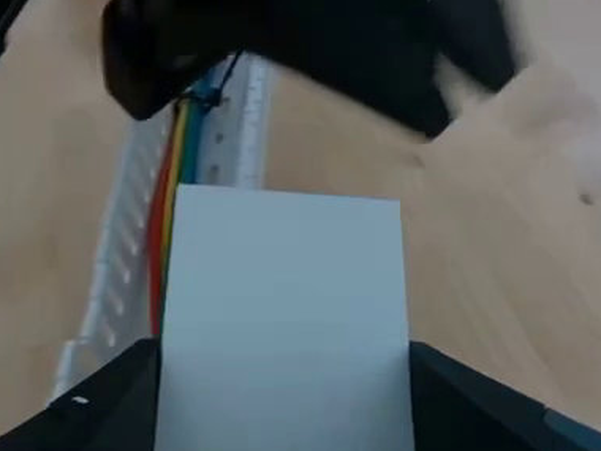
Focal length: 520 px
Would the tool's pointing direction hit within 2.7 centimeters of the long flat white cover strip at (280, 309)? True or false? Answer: true
